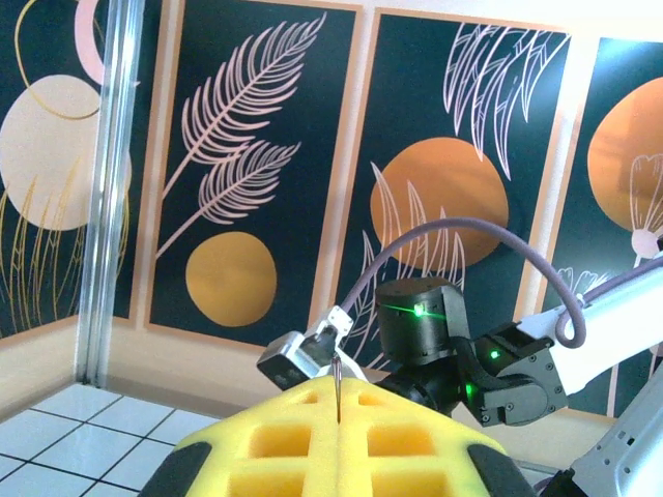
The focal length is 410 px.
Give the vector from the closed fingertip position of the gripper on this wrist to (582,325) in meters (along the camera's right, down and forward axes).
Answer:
(0.201, 0.026, 0.232)

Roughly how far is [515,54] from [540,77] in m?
0.055

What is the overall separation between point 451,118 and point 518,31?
17.1 centimetres

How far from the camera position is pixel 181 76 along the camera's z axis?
0.738 meters

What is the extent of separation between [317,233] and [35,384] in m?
0.546

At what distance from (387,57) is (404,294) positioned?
512 millimetres

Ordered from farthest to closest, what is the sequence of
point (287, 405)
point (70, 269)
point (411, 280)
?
point (70, 269)
point (411, 280)
point (287, 405)

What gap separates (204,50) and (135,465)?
26.60 inches

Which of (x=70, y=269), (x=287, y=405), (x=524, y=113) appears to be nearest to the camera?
(x=287, y=405)

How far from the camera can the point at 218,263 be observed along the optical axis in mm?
766

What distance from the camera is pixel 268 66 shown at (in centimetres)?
71.7

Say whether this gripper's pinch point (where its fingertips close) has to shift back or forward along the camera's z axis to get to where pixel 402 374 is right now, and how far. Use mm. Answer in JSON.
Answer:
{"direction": "forward", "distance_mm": 251}

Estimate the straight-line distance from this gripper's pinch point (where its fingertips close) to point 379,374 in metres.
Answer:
0.682

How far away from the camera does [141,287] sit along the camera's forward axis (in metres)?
0.790

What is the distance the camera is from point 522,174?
0.681 metres

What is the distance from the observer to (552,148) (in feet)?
2.200

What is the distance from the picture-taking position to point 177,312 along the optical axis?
78.5cm

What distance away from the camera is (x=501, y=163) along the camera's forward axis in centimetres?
68.3

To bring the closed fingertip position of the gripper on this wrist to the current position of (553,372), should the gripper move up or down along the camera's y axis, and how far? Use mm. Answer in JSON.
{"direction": "down", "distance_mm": 64}

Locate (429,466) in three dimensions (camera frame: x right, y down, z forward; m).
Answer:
(0.015, 0.031, 0.059)

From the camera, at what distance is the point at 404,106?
693 mm

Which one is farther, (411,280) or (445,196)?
(445,196)

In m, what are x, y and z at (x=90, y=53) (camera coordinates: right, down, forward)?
(-0.403, -0.334, 0.685)

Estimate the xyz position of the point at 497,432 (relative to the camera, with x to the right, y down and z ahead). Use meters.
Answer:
(0.296, 0.319, 0.715)

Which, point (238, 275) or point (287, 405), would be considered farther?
point (238, 275)

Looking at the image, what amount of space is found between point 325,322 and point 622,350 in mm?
256
